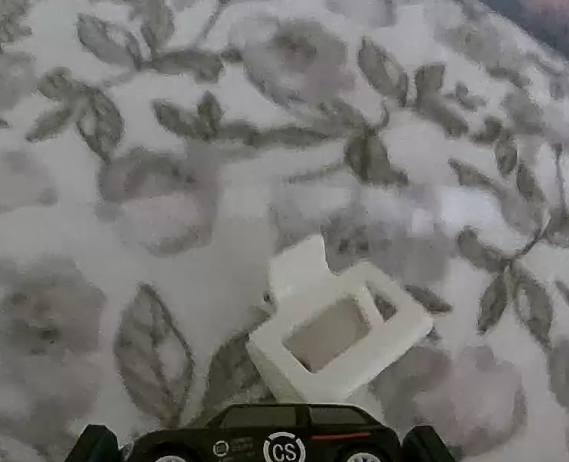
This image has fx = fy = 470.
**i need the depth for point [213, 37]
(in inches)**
9.2 in

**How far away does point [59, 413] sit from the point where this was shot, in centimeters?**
13.3 cm

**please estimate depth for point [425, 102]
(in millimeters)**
236 mm

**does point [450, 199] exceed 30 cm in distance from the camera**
no

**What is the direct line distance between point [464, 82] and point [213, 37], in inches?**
5.6 in

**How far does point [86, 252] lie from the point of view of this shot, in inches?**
6.3 in

